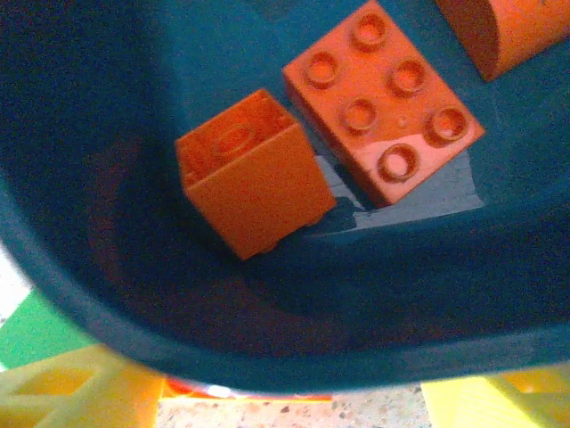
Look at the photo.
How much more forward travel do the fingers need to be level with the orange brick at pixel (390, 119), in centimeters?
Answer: Around 2.7 cm
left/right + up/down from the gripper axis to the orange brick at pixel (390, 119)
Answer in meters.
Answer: Right: 0.026 m, up: 0.054 m
